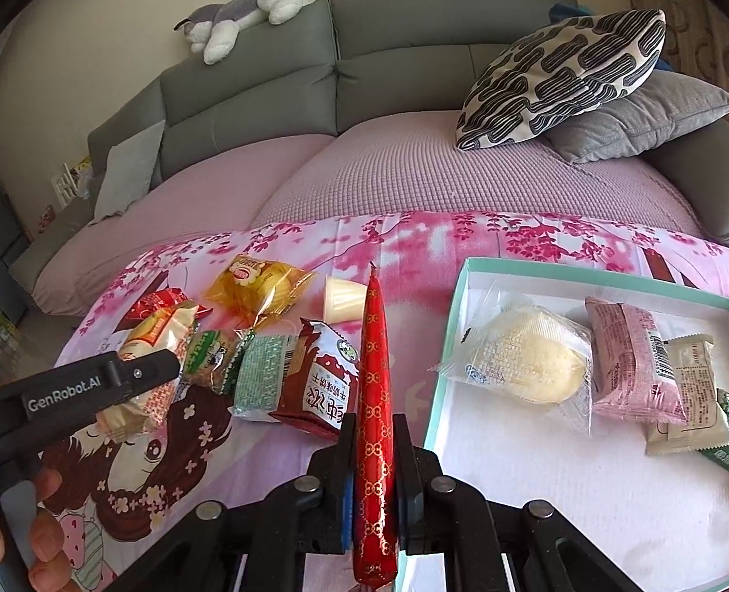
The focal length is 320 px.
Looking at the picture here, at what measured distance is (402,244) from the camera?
0.308m

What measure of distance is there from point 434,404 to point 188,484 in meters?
0.182

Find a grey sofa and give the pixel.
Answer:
(416, 40)

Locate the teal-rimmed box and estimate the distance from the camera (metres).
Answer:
[460, 304], 0.205 metres

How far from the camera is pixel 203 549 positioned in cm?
4.6

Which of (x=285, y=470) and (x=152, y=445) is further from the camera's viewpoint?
(x=152, y=445)

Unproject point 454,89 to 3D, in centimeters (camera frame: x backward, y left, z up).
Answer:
(-69.3, -22.7, 55.4)

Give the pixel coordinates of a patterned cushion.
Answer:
(562, 70)

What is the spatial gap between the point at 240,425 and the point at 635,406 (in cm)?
25.5

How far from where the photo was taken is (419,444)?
169 millimetres

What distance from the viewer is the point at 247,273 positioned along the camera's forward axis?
0.265 meters

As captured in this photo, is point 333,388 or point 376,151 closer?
point 333,388

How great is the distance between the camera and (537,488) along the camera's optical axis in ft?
0.425

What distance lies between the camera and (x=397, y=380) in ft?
0.668

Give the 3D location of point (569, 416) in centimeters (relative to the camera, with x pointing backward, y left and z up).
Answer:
(-15.3, -12.4, -6.9)

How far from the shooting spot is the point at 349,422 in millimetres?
104

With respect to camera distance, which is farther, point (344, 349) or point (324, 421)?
point (344, 349)

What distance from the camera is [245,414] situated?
193 mm

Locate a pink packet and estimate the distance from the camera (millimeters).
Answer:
(633, 362), 126 millimeters

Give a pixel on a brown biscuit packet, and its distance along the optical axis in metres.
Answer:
[320, 381], 0.174 metres

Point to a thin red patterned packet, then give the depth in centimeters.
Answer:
(375,408), 9.8 centimeters

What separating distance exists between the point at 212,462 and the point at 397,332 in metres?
0.167

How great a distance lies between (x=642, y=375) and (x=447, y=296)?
158 mm
